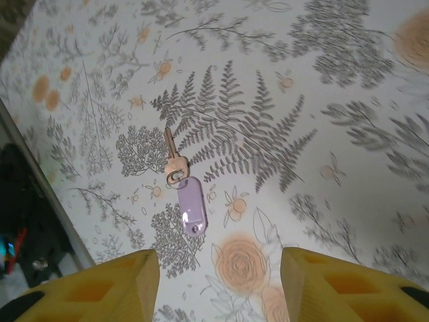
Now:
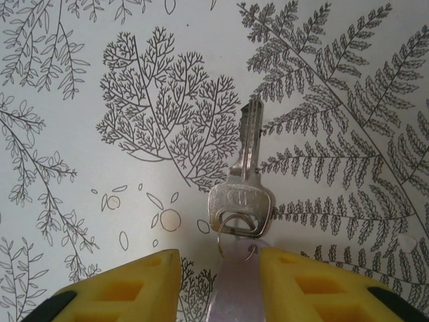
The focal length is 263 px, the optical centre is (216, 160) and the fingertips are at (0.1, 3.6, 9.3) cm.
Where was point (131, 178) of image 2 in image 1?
[138, 184]
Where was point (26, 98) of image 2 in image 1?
[96, 178]
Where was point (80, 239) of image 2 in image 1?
[129, 221]
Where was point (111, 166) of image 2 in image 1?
[130, 184]
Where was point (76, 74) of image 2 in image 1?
[109, 159]
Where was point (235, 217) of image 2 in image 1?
[176, 173]
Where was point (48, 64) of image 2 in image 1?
[100, 161]
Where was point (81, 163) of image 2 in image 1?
[120, 190]
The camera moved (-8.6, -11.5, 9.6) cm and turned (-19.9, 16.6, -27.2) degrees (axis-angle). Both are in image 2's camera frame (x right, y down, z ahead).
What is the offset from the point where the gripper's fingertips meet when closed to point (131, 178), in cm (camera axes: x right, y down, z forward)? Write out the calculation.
Match in image 1: (138, 184)
Lens distortion: small
Without the rotation = (138, 184) rotated by (19.9, -16.6, 27.2) degrees = (60, 22)
Parallax in y = 22 - 178 = -156 px
Pixels from centre = 22 - 160 = -138 px
Depth = (focal length · move down - pixels from centre · move ahead) / parallax = (263 · (-11.5) - (-138) · 9.6) / (-156) = (-3024.5 - (-1324.8)) / (-156) = -1699.7 / (-156) = 10.9 cm
Right of the camera = (x - centre x) · depth / focal length = (131 - 216) · 10.9 / 263 = -3.5 cm
Down from the camera = (y - centre y) · depth / focal length = (178 - 160) · 10.9 / 263 = 0.7 cm
From the fingertips = (right, down, depth) - fingertips = (-3.5, 0.7, 10.9) - (0.1, 3.6, 9.3) = (-3.6, -2.9, 1.6) cm
Between the fingers? no
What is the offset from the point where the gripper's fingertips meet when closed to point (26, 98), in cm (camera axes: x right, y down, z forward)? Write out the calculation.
Match in image 1: (96, 178)
Lens distortion: small
Without the rotation = (96, 178) rotated by (19.9, -16.6, 27.2) degrees = (4, -17)
Parallax in y = -17 - 98 = -115 px
Pixels from centre = -17 - 160 = -177 px
Depth = (focal length · move down - pixels from centre · move ahead) / parallax = (263 · (-11.5) - (-177) · 9.6) / (-115) = (-3024.5 - (-1699.2)) / (-115) = -1325.3 / (-115) = 11.5 cm
Right of the camera = (x - centre x) · depth / focal length = (26 - 216) · 11.5 / 263 = -8.3 cm
Down from the camera = (y - centre y) · depth / focal length = (98 - 160) · 11.5 / 263 = -2.7 cm
From the fingertips = (right, down, depth) - fingertips = (-8.3, -2.7, 11.5) - (0.1, 3.6, 9.3) = (-8.4, -6.3, 2.2) cm
Between the fingers? no
